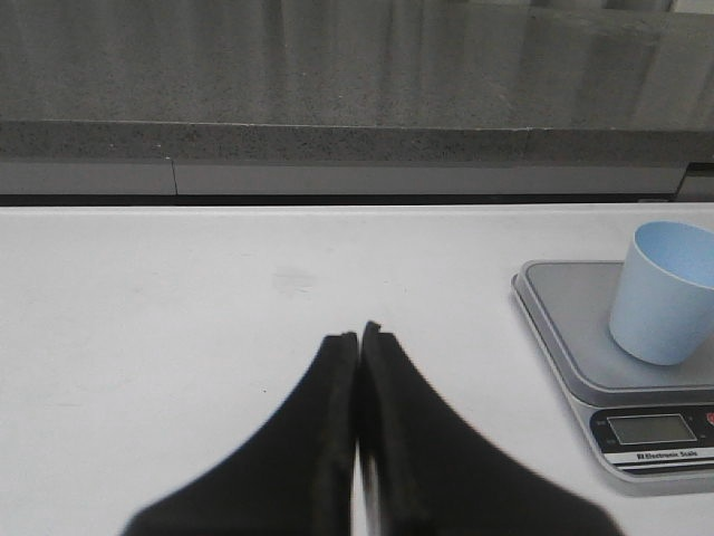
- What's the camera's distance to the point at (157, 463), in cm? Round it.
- Approximately 33 cm.
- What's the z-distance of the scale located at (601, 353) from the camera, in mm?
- Approximately 399 mm.
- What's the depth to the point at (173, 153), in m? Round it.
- Approximately 0.53 m.
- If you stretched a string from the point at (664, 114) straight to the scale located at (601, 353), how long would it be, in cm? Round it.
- Approximately 36 cm.
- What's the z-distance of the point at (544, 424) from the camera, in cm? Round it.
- Approximately 38 cm.
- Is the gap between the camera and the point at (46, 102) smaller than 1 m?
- Yep.
